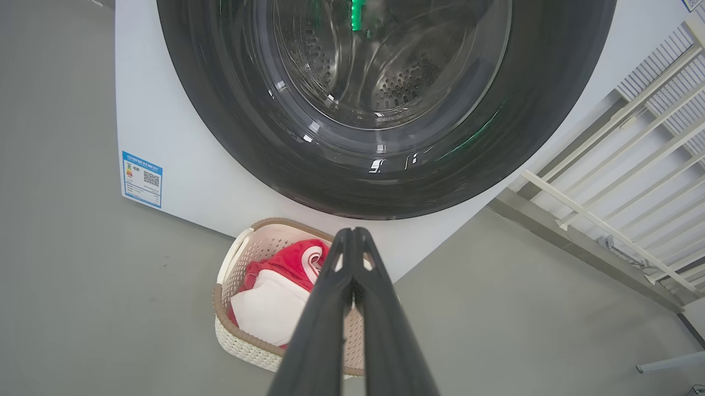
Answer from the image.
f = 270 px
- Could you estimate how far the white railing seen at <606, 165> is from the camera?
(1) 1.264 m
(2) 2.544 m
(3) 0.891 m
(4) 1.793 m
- 1
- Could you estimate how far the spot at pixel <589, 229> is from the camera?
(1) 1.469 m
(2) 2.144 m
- 1
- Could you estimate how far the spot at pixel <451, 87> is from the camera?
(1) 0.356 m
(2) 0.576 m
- 1
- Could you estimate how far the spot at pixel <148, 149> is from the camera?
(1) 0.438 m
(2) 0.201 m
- 1
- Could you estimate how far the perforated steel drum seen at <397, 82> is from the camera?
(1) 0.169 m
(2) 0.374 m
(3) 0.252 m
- 2
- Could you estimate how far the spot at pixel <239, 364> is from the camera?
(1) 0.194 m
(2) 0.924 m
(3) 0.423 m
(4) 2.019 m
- 3
